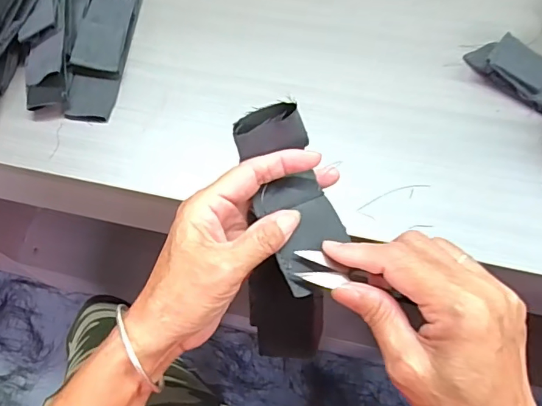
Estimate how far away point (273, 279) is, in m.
0.269
